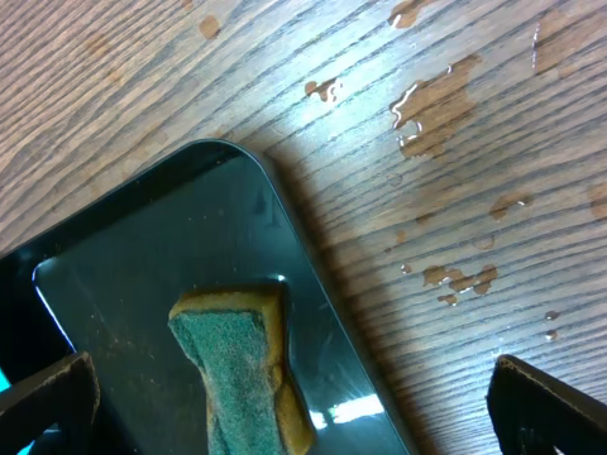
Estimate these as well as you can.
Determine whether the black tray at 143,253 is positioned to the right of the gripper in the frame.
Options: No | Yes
No
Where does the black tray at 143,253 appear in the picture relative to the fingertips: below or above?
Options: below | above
above
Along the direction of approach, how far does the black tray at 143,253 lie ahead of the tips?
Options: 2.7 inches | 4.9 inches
4.9 inches
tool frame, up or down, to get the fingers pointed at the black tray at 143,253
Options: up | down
down
